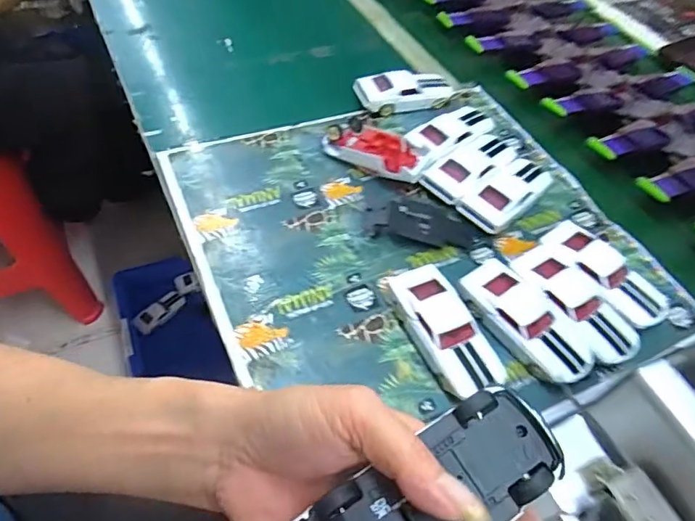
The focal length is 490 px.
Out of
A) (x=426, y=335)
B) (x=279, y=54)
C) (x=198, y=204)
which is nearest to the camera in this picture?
(x=426, y=335)

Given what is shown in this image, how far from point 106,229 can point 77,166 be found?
1.763 feet

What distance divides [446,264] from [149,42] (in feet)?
1.79

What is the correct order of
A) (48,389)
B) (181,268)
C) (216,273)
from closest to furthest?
(48,389), (216,273), (181,268)

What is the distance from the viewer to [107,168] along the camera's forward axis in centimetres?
103.6

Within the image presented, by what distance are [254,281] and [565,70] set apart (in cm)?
57.6

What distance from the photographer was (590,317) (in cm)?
45.8

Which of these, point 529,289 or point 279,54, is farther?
point 279,54

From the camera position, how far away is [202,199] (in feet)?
1.75

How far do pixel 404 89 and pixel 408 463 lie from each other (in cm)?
53.8

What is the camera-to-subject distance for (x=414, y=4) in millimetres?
901

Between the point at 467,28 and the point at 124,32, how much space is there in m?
0.53

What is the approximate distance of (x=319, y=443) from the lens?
212 mm

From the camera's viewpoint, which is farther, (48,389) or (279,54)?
(279,54)

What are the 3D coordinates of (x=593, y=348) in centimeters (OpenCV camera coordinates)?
(22.1, 7.9, 44.4)

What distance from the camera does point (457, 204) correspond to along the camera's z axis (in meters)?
0.54

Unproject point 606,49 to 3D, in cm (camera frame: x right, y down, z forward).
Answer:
(40.8, -33.2, 77.9)

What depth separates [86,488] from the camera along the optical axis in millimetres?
268

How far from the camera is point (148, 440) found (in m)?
0.25

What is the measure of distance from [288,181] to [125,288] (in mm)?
867

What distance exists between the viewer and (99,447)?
0.846 ft

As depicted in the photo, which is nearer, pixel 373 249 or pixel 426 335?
pixel 426 335

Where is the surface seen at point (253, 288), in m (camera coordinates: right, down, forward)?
(-0.089, 0.027, 0.471)
